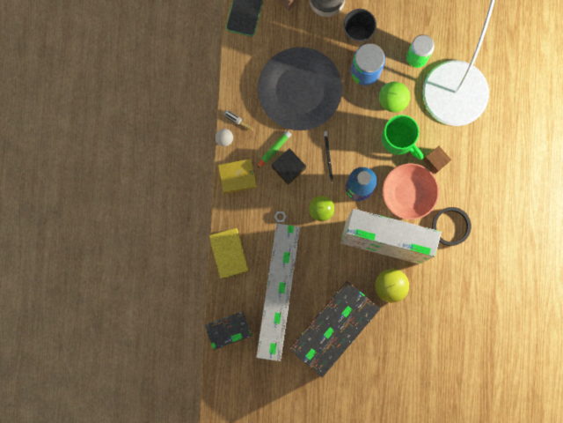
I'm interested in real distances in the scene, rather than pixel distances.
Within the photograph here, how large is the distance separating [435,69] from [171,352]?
4.200ft

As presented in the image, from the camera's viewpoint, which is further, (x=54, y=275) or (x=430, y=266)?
(x=54, y=275)

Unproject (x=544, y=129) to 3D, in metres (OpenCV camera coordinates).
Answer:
(0.641, -0.198, 3.006)

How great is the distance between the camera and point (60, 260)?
3.77 m

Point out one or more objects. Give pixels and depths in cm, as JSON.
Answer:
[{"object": "block", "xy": [437, 159], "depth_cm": 294.2}, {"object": "plate", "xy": [300, 88], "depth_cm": 301.2}]

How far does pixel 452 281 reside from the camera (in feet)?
9.75

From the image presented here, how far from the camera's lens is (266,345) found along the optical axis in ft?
9.07

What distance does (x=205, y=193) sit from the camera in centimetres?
378.5

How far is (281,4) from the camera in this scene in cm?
303.4

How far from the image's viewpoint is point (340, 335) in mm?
2862

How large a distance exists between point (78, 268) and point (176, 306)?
12.59 inches

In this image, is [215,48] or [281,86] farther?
[215,48]

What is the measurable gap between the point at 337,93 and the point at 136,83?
101.2cm

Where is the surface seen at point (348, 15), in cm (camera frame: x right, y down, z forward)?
(16.0, -46.4, 293.0)

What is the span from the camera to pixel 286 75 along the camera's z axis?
301.5cm

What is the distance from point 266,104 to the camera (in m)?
3.00

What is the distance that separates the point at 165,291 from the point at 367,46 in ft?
3.99
